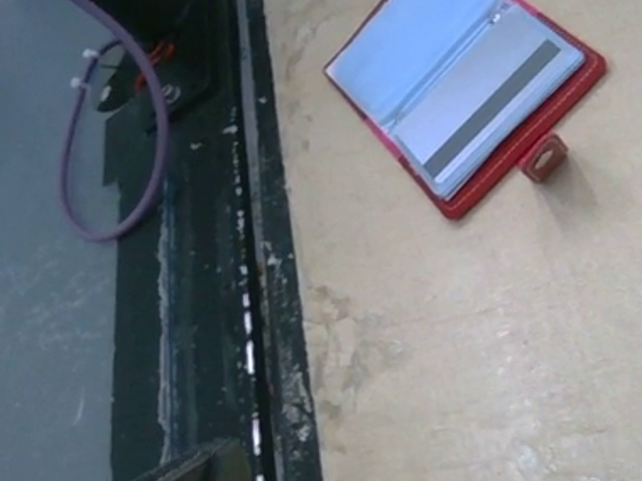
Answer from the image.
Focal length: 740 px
Depth of pixel (478,156) from the viewer? I need it in cm. Just the number. Answer: 34.5
Camera-to-pixel (377,135) range? I need it in cm. Just the number. Answer: 41.0
How far are pixel (261,34) and pixel (478,156) from each other? I need it in cm. Just the number. Answer: 24.3
